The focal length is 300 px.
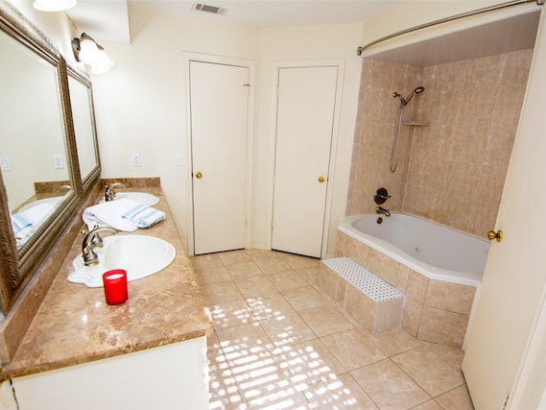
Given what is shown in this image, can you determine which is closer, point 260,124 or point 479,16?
point 479,16

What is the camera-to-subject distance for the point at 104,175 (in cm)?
269

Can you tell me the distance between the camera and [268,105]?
3121 millimetres

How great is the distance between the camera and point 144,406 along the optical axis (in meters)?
0.93

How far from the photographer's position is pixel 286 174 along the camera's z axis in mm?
3248

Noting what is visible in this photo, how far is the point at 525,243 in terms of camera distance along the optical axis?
4.24 feet

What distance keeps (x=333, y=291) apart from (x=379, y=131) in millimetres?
1641

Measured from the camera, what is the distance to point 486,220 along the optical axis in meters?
2.62

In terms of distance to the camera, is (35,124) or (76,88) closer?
(35,124)

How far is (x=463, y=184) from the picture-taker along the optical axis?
110 inches

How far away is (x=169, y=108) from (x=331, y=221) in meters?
1.97

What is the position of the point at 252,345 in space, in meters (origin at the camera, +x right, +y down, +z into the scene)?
(-0.14, 0.94, 2.00)

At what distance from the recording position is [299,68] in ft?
9.73

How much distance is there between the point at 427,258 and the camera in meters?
3.03

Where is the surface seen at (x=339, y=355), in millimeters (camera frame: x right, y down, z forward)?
(426, 971, 1940)

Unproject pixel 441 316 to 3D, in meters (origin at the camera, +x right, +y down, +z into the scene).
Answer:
(1.14, 0.75, 2.05)

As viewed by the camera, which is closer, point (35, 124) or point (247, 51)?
point (35, 124)

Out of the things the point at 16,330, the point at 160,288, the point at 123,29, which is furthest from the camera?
the point at 123,29

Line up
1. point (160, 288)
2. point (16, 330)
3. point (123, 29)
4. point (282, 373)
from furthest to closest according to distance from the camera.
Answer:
point (123, 29) → point (282, 373) → point (160, 288) → point (16, 330)

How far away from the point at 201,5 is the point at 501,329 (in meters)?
2.93

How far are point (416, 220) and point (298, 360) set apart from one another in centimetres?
204

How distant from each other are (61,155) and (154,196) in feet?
3.75

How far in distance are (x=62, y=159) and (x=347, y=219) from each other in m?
2.42
